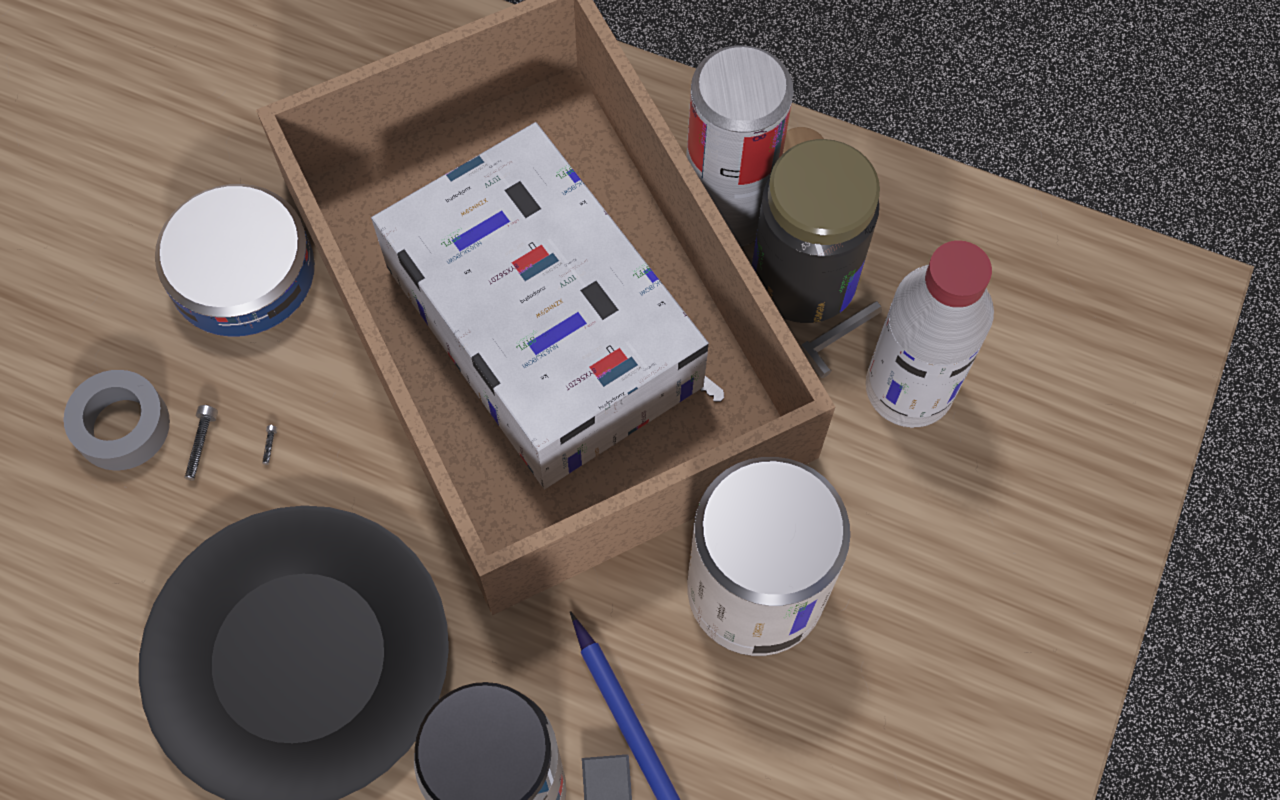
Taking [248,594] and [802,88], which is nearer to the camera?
[248,594]

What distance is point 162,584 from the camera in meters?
0.827

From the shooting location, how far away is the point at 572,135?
0.933 m

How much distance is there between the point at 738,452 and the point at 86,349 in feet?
1.262

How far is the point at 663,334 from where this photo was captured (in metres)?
0.812

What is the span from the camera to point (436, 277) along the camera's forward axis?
0.824m

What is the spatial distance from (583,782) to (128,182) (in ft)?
1.479

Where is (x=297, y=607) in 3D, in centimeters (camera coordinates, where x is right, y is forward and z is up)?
(-18.2, 81.8, -11.0)

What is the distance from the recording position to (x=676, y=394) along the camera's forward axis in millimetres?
847

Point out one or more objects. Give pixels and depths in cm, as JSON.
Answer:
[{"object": "hex key", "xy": [835, 335], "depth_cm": 87.9}]

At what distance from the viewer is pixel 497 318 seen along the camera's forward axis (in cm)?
81.5

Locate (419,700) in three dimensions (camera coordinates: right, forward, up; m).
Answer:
(-0.113, 0.791, -0.155)

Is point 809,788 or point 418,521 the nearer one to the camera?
point 809,788

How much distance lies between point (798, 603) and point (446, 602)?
8.15 inches

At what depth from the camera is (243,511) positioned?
843mm

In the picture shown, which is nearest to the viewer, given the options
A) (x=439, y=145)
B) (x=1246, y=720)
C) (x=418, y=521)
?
(x=418, y=521)

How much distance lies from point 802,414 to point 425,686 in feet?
0.786

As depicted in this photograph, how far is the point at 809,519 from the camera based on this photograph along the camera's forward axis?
728mm
